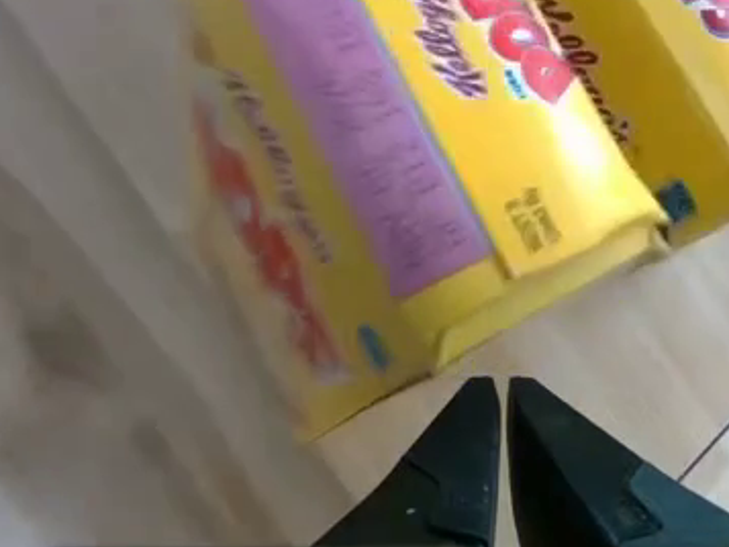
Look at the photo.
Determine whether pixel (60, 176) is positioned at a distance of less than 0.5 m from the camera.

Yes

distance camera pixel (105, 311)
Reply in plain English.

Judging by eye, pixel (105, 311) is 0.230 m from the camera.

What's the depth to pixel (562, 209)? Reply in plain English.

In camera coordinates, pixel (562, 209) has a depth of 0.076 m.

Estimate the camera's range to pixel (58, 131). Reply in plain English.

Looking through the camera, pixel (58, 131) is about 0.246 m away.

